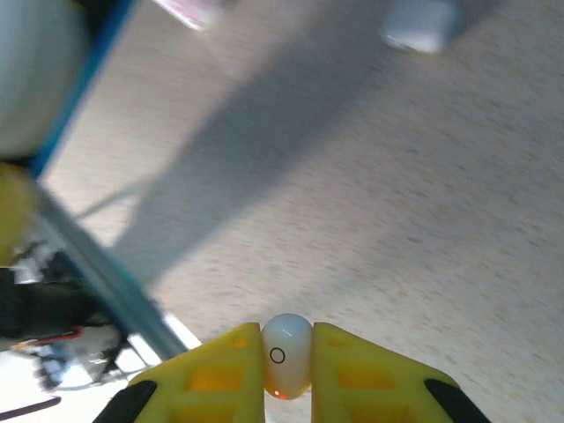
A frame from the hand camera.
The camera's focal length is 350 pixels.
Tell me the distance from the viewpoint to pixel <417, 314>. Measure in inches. approximately 10.0 inches
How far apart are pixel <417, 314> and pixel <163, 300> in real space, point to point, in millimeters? approximately 263 millimeters
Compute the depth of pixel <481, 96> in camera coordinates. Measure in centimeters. approximately 26.9 centimeters
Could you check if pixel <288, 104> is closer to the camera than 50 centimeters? yes
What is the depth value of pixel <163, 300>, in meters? approximately 0.379 meters
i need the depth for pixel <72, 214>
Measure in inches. approximately 19.9 inches
